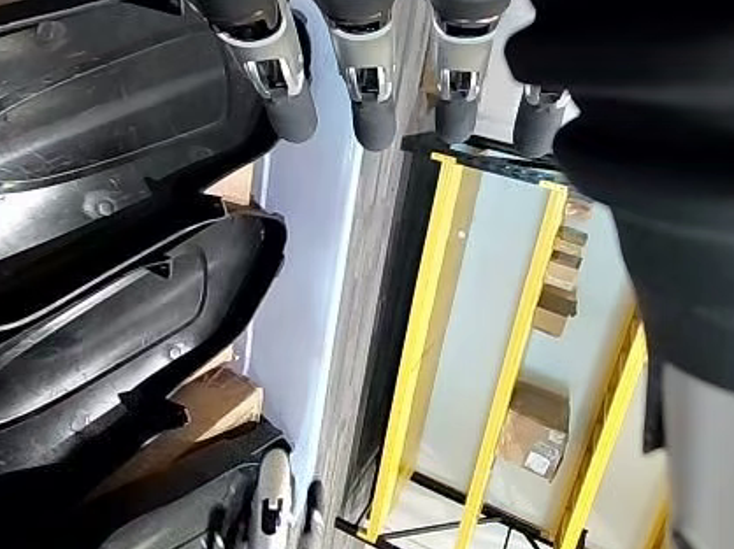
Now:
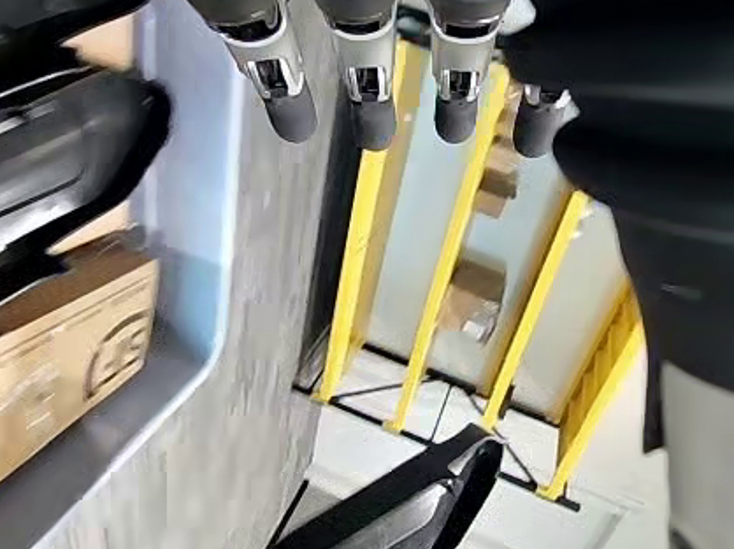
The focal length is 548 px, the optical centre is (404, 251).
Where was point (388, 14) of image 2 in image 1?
on the gripper
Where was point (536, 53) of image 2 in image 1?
on the gripper
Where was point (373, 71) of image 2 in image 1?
on the gripper
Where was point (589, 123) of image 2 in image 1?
on the gripper
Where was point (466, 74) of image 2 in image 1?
on the gripper
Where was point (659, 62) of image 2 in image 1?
on the gripper
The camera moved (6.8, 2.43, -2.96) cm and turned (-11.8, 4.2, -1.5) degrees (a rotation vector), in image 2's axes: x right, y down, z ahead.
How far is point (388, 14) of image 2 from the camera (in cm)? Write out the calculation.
In image 1: it moves with the camera, so can't triangulate
Estimated depth ≈ 14.5 cm
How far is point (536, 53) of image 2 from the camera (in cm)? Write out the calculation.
In image 1: it moves with the camera, so can't triangulate
Estimated depth ≈ 6.4 cm
